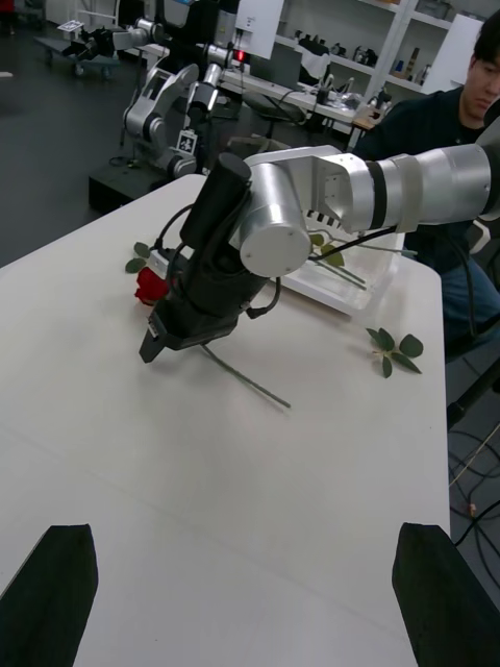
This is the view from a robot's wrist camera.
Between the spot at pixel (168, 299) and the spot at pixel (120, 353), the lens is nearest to the spot at pixel (168, 299).
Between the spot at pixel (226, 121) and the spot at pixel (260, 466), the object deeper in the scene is the spot at pixel (226, 121).
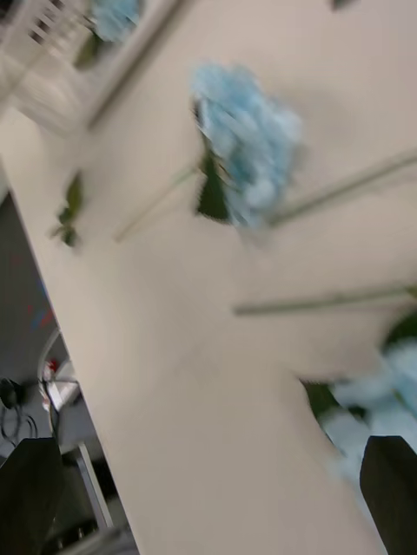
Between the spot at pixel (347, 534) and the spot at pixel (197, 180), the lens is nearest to the spot at pixel (347, 534).
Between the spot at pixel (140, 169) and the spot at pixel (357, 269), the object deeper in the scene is the spot at pixel (140, 169).
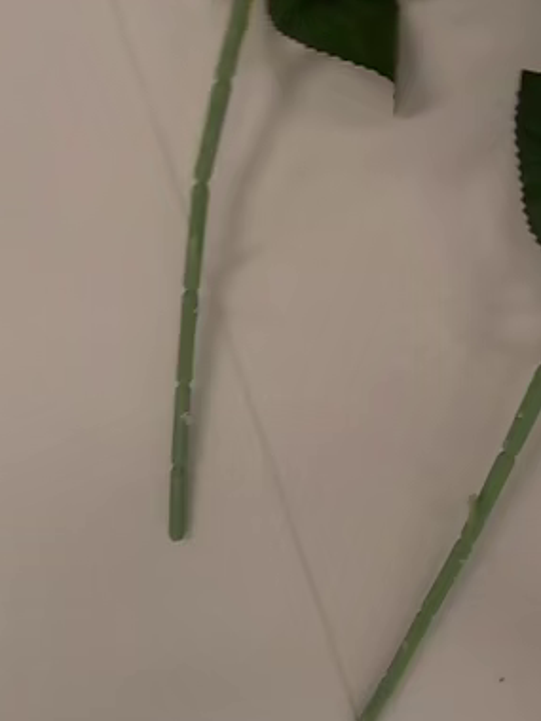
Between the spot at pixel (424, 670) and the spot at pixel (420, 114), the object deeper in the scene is the spot at pixel (424, 670).
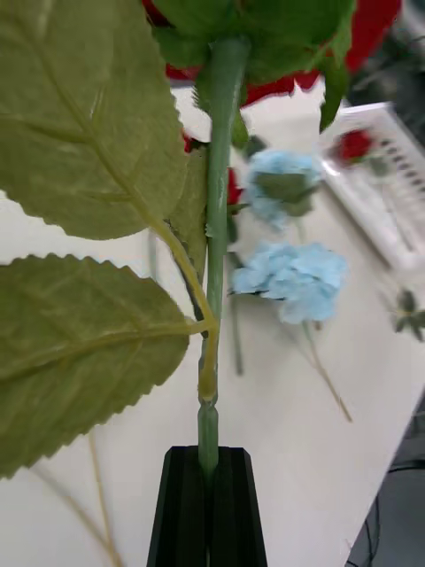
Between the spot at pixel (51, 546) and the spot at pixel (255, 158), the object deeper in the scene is the spot at pixel (255, 158).
